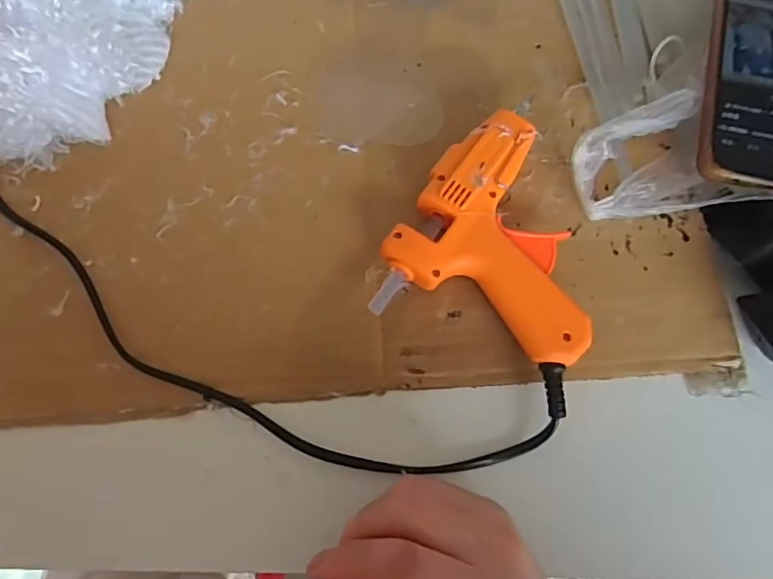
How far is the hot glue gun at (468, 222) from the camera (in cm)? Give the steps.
Endpoints: (529, 121), (529, 359)
Real size ~ 12.9 cm
Size in pixels = 359 - 121 = 238 px
Focal length ~ 550 px
Depth = focal length * real size / size in pixels = 550 * 12.9 / 238 = 29.8 cm
